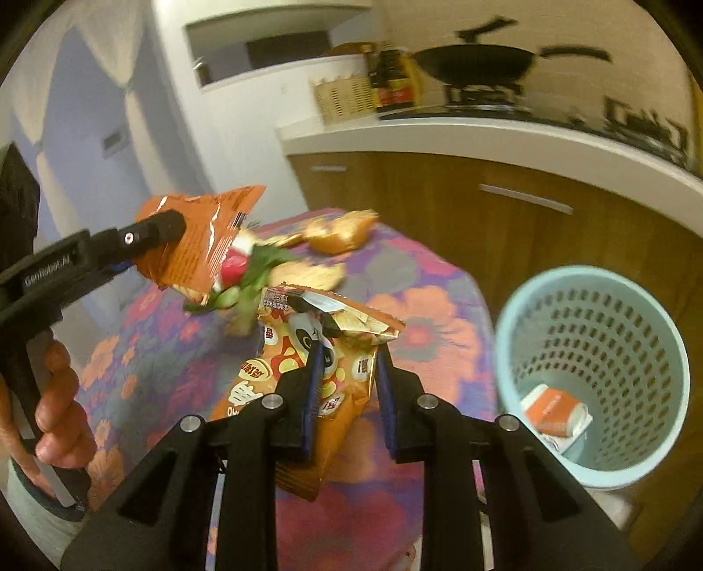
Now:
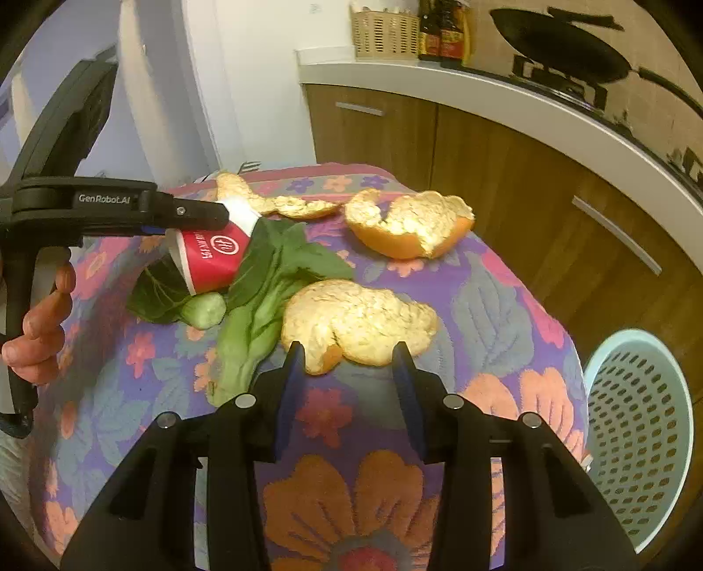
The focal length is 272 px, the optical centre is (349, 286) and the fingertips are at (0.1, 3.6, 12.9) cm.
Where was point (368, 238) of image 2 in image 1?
[317, 244]
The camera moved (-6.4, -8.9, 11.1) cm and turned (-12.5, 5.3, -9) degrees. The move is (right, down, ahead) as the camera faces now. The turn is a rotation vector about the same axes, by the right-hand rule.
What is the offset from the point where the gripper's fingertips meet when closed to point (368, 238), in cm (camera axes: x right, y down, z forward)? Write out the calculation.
In image 1: (317, 244)
Lens distortion: small
Without the rotation = (317, 244) rotated by (12.5, -5.3, 9) degrees = (301, 172)
Disparity in x = 301 - 368 = -67 px
Pixels from centre = 301 - 349 = -48 px
Depth = (focal length * move right - pixels from centre * move ahead) / disparity = (272 * (-6.4) - (-48) * 11.1) / (-67) = (-1740.8 - (-532.8)) / (-67) = -1208 / (-67) = 18.0 cm
Right of the camera = (x - centre x) * depth / focal length = (368 - 349) * 18.0 / 272 = 1.3 cm
Down from the camera = (y - centre y) * depth / focal length = (238 - 286) * 18.0 / 272 = -3.2 cm
From the fingertips = (right, down, depth) - fingertips = (1.3, -3.2, 18.0) - (0.1, 3.6, 12.9) = (1.2, -6.8, 5.1) cm
Is that point where the fingertips would close? no
